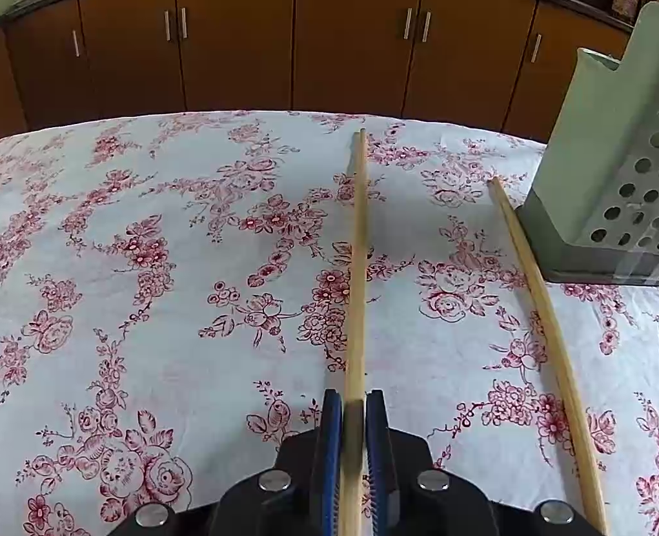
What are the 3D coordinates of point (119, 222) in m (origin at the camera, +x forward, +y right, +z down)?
(0.186, -0.109, -0.026)

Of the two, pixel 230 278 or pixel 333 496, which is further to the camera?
pixel 230 278

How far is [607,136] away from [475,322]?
9.7 centimetres

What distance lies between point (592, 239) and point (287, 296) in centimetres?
14.3

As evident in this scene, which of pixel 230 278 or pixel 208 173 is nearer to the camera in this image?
pixel 230 278

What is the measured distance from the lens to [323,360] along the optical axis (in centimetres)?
13.9

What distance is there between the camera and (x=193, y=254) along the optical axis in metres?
0.172

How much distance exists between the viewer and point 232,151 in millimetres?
230

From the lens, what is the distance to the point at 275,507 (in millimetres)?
68

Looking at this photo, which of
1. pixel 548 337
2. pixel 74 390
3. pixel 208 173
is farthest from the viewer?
pixel 208 173

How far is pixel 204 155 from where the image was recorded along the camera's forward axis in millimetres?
227

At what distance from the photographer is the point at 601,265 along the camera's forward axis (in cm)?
17.0

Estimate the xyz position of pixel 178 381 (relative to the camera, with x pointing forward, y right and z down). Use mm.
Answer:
(129, -53, 39)

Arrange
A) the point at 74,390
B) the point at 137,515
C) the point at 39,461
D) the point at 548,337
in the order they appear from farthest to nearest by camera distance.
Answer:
the point at 548,337
the point at 74,390
the point at 39,461
the point at 137,515

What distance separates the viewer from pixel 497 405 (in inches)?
5.03

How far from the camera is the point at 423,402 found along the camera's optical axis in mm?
128

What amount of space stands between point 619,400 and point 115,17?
4.896 feet

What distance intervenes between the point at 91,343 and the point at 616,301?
0.808ft

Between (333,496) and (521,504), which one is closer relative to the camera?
(333,496)

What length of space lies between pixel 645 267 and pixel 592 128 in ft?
0.303

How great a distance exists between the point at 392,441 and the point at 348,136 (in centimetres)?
20.4

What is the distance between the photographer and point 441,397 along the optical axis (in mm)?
130

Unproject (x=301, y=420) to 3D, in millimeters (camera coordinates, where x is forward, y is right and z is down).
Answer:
(122, -9, 49)
